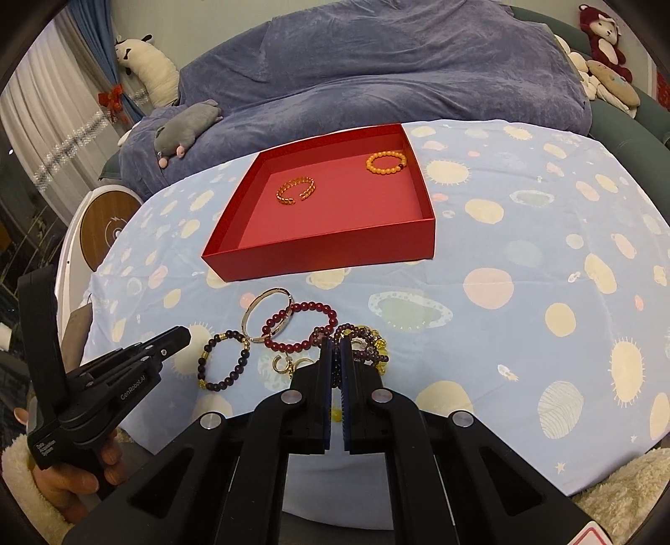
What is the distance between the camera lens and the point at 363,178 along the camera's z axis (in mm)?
347

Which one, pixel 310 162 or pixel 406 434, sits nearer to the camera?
pixel 406 434

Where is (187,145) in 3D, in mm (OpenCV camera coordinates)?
(-695, -638, 942)

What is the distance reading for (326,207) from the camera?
1.073ft

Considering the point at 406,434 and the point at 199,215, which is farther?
the point at 199,215

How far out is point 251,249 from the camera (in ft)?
0.798

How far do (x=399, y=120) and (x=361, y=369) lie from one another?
0.911m

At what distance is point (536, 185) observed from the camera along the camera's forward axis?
0.260 m

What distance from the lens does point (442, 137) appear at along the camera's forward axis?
37.4 centimetres

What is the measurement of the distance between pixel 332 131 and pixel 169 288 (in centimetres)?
77.0

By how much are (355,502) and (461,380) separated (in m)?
0.121

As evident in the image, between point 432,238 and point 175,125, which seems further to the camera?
point 175,125

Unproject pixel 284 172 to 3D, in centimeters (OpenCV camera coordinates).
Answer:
(-9.0, -18.9, 41.6)

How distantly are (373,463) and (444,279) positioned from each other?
6.54 inches

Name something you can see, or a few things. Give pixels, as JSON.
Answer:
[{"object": "dark brown bead bracelet", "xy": [224, 361]}]

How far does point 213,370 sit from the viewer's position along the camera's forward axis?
0.230 m

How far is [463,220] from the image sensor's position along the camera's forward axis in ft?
0.845

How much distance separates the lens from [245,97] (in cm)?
113.3
